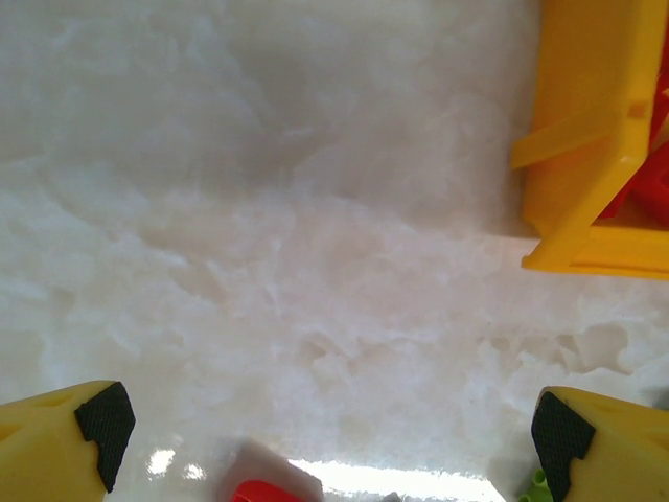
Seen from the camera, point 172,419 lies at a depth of 19.8 centimeters.
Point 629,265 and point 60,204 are 26.6 centimeters apart.
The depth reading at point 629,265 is 18.4 centimeters.
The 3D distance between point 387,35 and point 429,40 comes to 2.2 centimeters.
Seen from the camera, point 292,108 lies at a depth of 20.2 centimeters.
